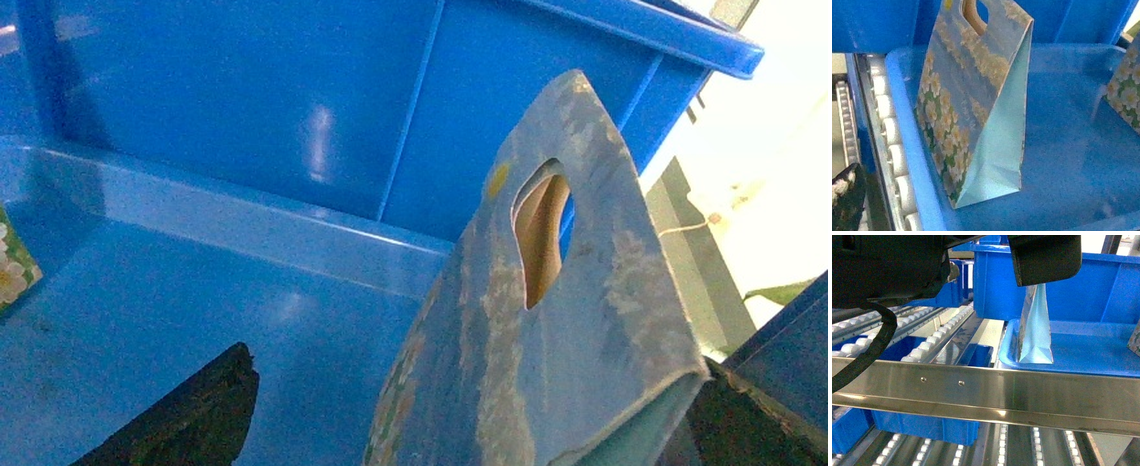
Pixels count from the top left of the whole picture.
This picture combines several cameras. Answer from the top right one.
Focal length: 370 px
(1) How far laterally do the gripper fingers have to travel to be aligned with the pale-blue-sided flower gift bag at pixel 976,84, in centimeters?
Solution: The sideways correction needed to align the end effector with the pale-blue-sided flower gift bag at pixel 976,84 is 1.6 centimeters to the left.
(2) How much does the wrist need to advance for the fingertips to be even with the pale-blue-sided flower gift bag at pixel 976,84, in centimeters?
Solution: To be level with the pale-blue-sided flower gift bag at pixel 976,84, the gripper must still advance 13.8 centimeters.
